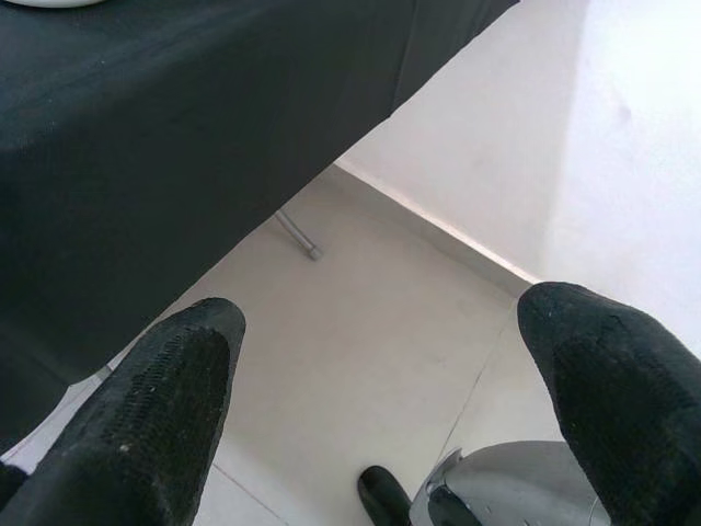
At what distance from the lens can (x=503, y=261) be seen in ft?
3.11

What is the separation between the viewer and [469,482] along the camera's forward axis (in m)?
0.39

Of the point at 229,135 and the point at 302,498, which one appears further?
the point at 302,498

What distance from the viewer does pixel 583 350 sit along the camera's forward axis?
77 millimetres

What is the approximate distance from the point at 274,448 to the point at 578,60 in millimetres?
823

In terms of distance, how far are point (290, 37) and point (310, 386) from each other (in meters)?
0.78

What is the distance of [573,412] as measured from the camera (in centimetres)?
7.8

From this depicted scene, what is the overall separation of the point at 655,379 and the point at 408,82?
1.011ft

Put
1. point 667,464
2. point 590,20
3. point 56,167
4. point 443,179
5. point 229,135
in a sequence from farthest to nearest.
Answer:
1. point 443,179
2. point 590,20
3. point 229,135
4. point 56,167
5. point 667,464

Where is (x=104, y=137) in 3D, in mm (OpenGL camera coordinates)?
(-86, 44, -154)

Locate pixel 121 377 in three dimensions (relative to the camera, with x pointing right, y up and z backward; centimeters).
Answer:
(-3.5, -1.7, -6.8)

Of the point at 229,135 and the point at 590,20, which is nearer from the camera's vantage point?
the point at 229,135

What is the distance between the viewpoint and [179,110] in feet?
0.57

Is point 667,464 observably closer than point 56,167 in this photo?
Yes

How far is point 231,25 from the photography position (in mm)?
183

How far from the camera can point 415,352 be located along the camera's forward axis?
96.4cm

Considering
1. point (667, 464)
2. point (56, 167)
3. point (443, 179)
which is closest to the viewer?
point (667, 464)

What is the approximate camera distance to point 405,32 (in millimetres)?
291

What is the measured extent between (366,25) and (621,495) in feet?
0.82

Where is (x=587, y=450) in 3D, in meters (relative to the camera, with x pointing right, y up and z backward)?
(0.040, -0.032, -0.075)

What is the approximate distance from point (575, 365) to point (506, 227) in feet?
2.84

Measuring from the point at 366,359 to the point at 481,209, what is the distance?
0.39 metres

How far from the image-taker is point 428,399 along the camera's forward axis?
910 mm
